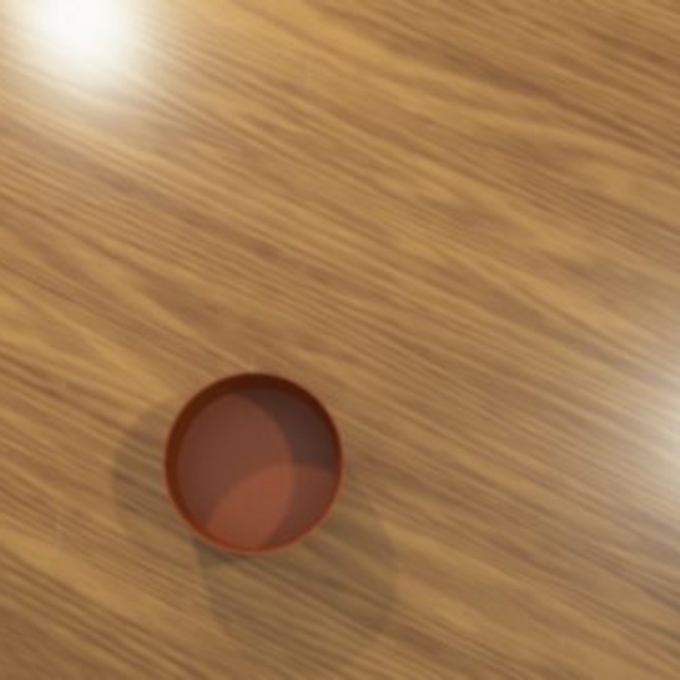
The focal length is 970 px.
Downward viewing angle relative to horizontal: 77 degrees
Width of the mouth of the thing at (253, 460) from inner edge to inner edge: 88 mm
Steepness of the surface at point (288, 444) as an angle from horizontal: 0 degrees
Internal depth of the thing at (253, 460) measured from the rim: 34 mm
